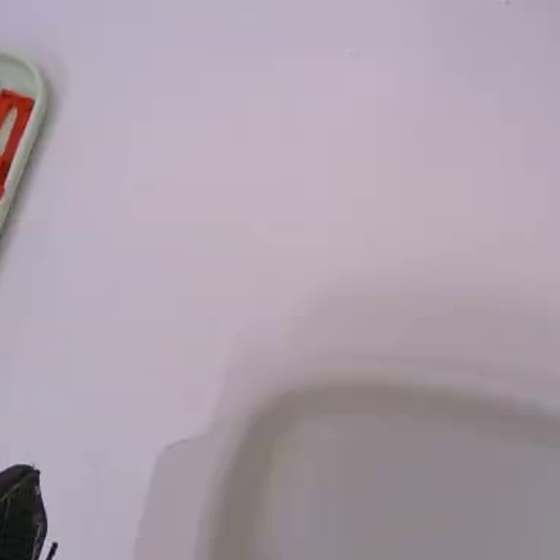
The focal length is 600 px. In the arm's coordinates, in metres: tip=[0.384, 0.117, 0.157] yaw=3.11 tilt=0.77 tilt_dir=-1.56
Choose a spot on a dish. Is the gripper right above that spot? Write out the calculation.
Dish: at (437, 513)
Going straight down, the gripper lands at: (352, 480)
Offset right in the image ≈ 0.038 m
Offset up in the image ≈ -0.014 m
Image right, in the arm's axes = (cos(yaw), sin(yaw)) = (cos(3.11), sin(3.11)) = (-1.000, 0.032)
Image up, in the arm's axes = (-sin(yaw), cos(yaw)) = (-0.032, -1.000)
Move = offset right × image right + offset up × image up = 0.038 × (-1.000, 0.032) + (-0.014) × (-0.032, -1.000) = (-0.038, 0.015) m
Goal = tip + move = (0.384, 0.117) + (-0.038, 0.015) = (0.346, 0.132) m
Length of the move = √((-0.038)² + 0.015²) = 0.041 m
Lined up (within 0.02 m)? 0.041 ≥ 0.02, so no
